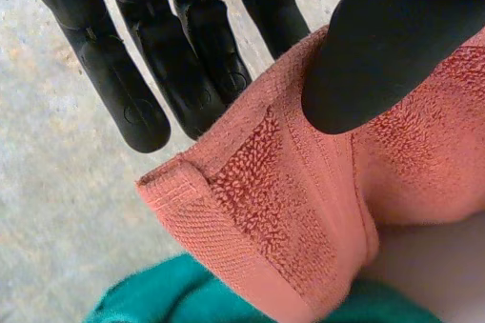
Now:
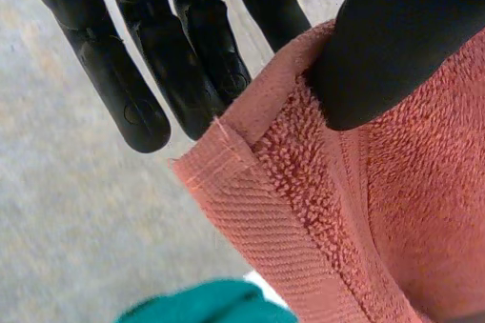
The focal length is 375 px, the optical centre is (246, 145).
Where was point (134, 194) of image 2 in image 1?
[116, 177]
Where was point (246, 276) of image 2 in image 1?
hidden
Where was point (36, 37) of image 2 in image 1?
[2, 29]
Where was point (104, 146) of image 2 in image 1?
[81, 132]
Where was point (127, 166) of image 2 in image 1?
[106, 150]
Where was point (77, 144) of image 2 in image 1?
[54, 132]
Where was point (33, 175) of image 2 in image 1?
[14, 166]
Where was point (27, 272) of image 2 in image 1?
[17, 262]
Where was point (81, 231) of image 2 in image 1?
[66, 217]
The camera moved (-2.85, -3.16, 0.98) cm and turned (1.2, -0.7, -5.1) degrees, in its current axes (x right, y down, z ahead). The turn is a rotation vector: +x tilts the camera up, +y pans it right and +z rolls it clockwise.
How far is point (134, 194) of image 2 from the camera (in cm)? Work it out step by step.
In image 1: (116, 177)
Lens distortion: small
With the camera's turn undone = (116, 177) rotated by (-1.2, 0.7, 5.1) degrees = (118, 173)
Shift in y = 173 - 194 = -21 px
Pixels from centre = 173 - 145 = 28 px
Depth = (focal length * move down - pixels from centre * move ahead) / shift = (375 * (-3.16) - 28 * 0.98) / (-21) = (-1185 - 27.44) / (-21) = -1212.44 / (-21) = 57.7 cm
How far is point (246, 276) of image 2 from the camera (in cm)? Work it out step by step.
In image 1: hidden, so can't triangulate
Depth ≈ 61.6 cm
